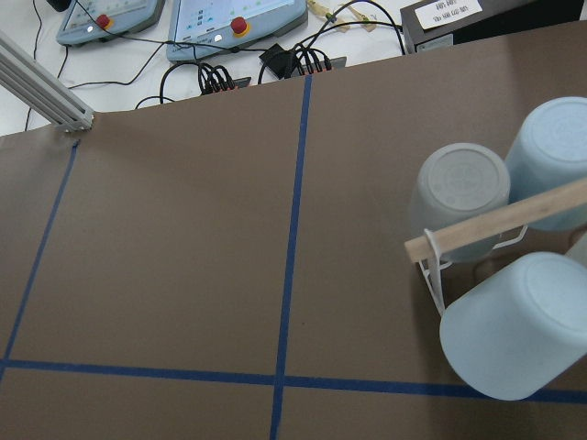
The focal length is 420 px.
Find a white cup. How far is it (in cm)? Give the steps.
Position in the image: (515, 332)
Edges: (491, 277), (559, 374)
Apparent span = √((559 − 491)² + (374 − 277)²) = 118 px
Actual span ≈ 6.6 cm
Depth = focal length × actual span / apparent span = 420 × 6.6 / 118 = 23.5 cm
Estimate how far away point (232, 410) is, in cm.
42.8
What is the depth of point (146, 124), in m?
0.66
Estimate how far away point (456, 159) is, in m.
0.28
